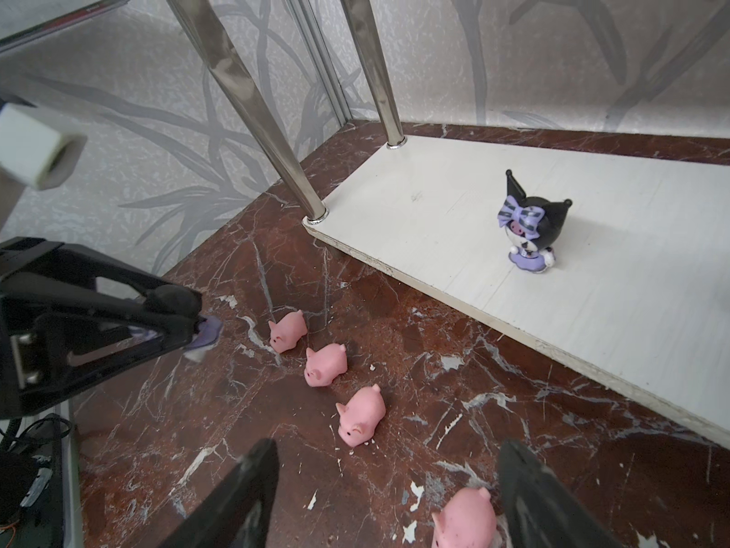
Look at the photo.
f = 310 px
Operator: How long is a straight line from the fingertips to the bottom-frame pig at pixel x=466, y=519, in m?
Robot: 0.143
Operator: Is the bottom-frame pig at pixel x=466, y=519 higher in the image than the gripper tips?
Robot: no
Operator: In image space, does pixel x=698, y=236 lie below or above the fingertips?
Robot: above
